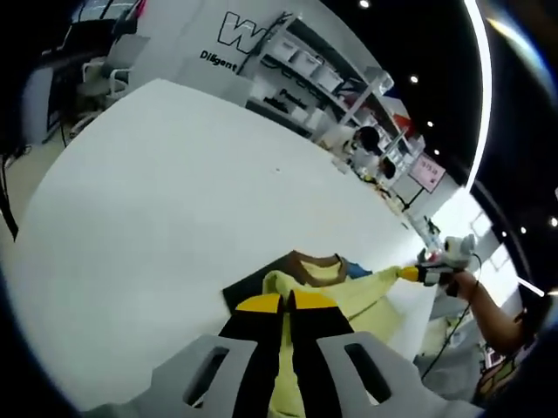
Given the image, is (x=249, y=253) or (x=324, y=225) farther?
(x=324, y=225)

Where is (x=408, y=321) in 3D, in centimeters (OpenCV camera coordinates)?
(26.1, 23.4, 26.5)

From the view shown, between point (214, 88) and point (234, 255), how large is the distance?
38.33 inches

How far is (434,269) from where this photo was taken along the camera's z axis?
9.97 inches

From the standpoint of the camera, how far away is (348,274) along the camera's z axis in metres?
0.267

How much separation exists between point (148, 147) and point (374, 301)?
45.9 centimetres

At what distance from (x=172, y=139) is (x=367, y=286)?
42.8 centimetres

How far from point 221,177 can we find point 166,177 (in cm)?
9.4

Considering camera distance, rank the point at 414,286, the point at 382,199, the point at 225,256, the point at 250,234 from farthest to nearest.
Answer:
the point at 382,199
the point at 414,286
the point at 250,234
the point at 225,256

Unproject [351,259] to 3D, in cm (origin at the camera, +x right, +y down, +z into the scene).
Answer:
(12.9, 9.5, 32.1)

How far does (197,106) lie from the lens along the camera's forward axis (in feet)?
1.589

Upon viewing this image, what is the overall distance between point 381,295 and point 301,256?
17.2 centimetres

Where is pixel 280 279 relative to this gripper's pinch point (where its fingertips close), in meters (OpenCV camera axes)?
(0.001, 0.000, 0.000)

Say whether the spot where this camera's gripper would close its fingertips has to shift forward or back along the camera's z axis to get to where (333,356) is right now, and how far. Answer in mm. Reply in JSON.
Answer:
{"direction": "back", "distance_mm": 77}

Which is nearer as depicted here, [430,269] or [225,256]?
[225,256]

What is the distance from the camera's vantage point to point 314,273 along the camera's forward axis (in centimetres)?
23.2

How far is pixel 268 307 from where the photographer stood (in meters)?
0.087

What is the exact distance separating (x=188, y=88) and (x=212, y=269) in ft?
2.665

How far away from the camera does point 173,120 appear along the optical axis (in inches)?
13.76

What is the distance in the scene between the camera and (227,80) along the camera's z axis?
0.808 metres

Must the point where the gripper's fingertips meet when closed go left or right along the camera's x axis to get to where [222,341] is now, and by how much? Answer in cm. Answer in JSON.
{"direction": "left", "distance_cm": 2.0}

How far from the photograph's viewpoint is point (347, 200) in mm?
531

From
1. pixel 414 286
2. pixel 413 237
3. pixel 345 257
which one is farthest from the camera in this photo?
pixel 413 237

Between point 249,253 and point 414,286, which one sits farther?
point 414,286

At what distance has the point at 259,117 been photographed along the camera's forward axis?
734mm

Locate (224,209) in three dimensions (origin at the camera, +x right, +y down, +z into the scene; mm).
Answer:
(-81, 0, 249)

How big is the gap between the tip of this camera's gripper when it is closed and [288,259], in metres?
0.109
